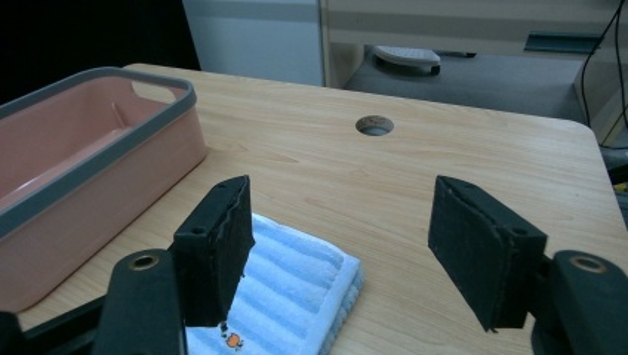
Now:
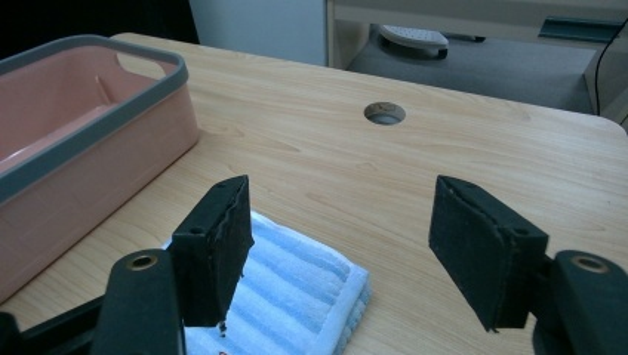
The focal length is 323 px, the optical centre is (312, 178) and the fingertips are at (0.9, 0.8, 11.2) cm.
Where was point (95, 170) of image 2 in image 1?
[117, 183]
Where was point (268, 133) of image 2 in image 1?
[269, 148]
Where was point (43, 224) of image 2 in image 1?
[74, 230]
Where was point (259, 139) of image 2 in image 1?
[261, 153]
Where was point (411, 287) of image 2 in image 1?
[399, 275]
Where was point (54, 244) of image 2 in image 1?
[82, 249]
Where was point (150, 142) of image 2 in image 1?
[163, 158]
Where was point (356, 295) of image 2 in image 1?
[349, 280]
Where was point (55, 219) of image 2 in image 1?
[84, 227]
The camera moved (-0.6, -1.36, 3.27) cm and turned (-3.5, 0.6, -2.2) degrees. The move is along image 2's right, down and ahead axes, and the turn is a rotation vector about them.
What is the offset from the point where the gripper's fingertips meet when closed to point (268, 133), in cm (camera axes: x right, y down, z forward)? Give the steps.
In image 1: (269, 148)
Lens distortion: small
With the camera's turn undone = (269, 148) rotated by (3.5, -0.6, 2.2) degrees = (267, 126)
Shift in y = 126 − 133 = -7 px, too small to triangulate
Estimated depth ≈ 36.3 cm
Right of the camera = (x − centre x) × depth / focal length = (268 − 312) × 36.3 / 323 = -4.9 cm
Down from the camera = (y − centre y) × depth / focal length = (133 − 178) × 36.3 / 323 = -5.1 cm
From the fingertips = (right, down, depth) − fingertips = (-4.9, -5.1, 36.3) − (0.9, 0.8, 11.2) = (-5.8, -5.9, 25.1) cm
Would the fingertips close on that exact spot? no
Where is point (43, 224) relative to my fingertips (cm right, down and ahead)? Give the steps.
In image 1: (74, 230)
Lens distortion: small
With the camera's turn undone = (74, 230) rotated by (3.5, -0.6, 2.2) degrees = (69, 201)
Shift in x = 69 − 43 = 26 px
Pixels from centre = 69 − 312 = -243 px
Depth = (focal length × move right − pixels from centre × move ahead) / shift = (323 × (-0.6) − (-243) × 3.27) / 26 = (-193.8 − (-794.61)) / 26 = 600.81 / 26 = 23.1 cm
Right of the camera ≈ -19.5 cm
Down from the camera ≈ 3.3 cm
From the fingertips = (right, down, depth) − fingertips = (-19.5, 3.3, 23.1) − (0.9, 0.8, 11.2) = (-20.4, 2.5, 11.9) cm
Would the fingertips close on that exact spot? no
